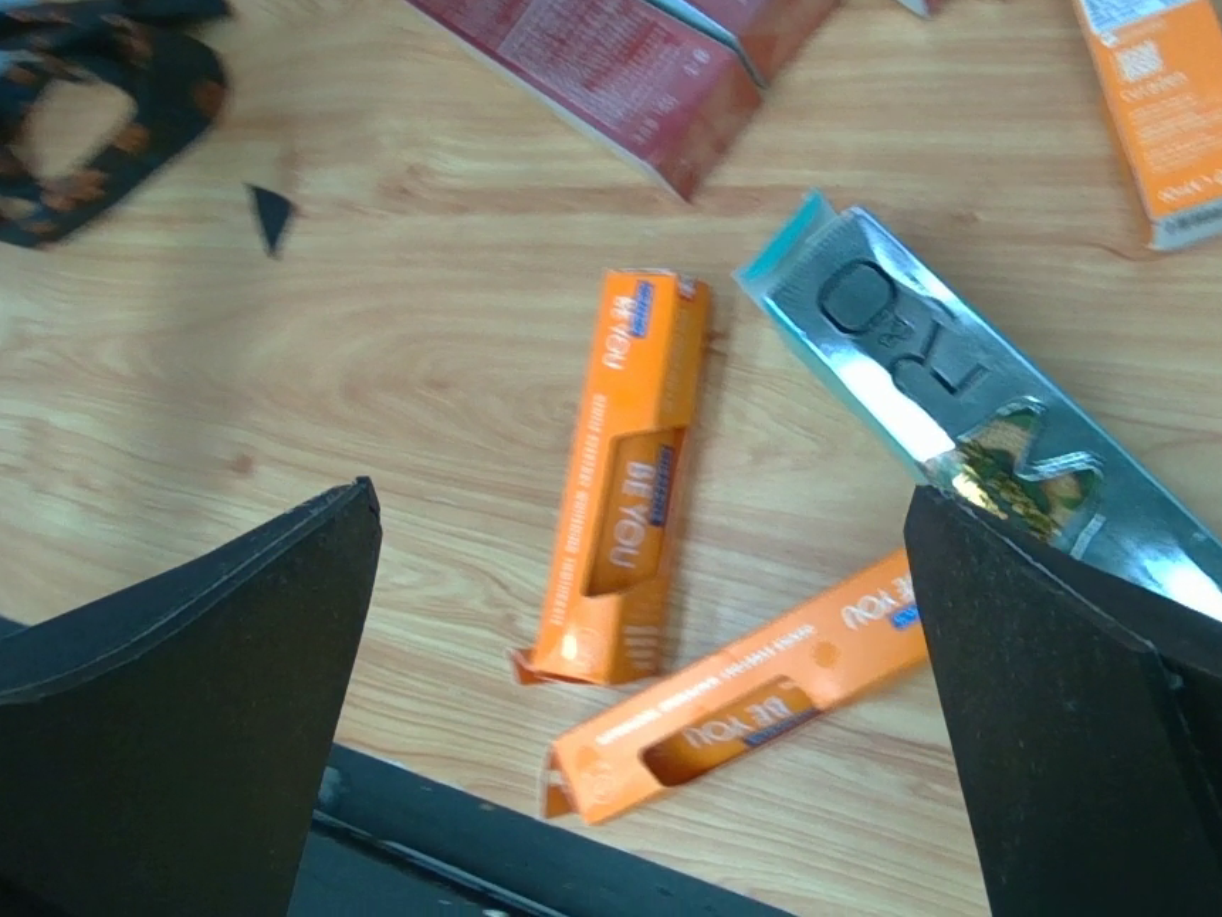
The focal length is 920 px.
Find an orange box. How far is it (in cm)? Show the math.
Pixel: (599, 645)
Edge pixels: (581, 681), (679, 275)
Span in pixels = √((679 − 581)² + (681 − 275)²) = 418 px
Real span ≈ 15.6 cm
Distance = focal length × real span ÷ span in pixels = 920 × 15.6 ÷ 418 = 34.3 cm
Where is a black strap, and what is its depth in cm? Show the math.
Pixel: (114, 41)
Edge pixels: (43, 3), (84, 223)
Span in pixels = √((84 − 43)² + (223 − 3)²) = 224 px
Real span ≈ 13.7 cm
Distance = focal length × real span ÷ span in pixels = 920 × 13.7 ÷ 224 = 56.3 cm
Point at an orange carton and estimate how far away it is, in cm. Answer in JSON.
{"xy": [845, 642], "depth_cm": 29.8}
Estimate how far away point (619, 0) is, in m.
0.388
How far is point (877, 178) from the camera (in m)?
0.365
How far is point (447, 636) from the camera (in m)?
0.406
